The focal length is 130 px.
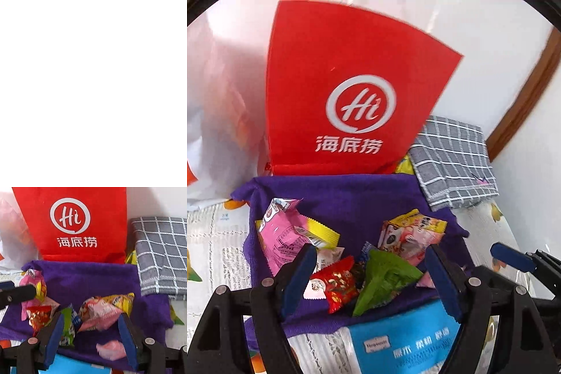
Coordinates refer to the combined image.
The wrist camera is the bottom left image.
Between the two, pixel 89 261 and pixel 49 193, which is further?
pixel 89 261

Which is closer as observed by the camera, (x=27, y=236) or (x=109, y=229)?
(x=109, y=229)

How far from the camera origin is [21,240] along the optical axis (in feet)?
1.01

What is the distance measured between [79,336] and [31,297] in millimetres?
137

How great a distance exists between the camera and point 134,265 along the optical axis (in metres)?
0.29

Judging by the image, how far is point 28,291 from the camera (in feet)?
0.45

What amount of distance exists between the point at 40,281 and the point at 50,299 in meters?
0.05

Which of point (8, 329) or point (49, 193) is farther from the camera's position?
point (8, 329)

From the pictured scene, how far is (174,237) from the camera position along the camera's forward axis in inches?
11.53

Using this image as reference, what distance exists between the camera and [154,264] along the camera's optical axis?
248 mm

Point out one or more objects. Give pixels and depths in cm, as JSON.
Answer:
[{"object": "red paper bag", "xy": [75, 208], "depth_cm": 22.2}, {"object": "grey checked cloth", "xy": [185, 255], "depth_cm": 26.3}, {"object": "pink-and-yellow packet", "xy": [102, 310], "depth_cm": 20.9}]

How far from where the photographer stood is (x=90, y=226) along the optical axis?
0.25 meters

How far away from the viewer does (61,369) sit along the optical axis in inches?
6.00

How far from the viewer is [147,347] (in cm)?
7.0

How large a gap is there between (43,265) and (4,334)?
20.6 cm

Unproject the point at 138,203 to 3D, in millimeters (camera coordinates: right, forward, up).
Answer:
(123, 303, 210)

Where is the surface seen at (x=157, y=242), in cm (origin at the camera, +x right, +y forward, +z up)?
(15.8, 28.9, 9.3)

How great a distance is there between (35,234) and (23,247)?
6.8 cm
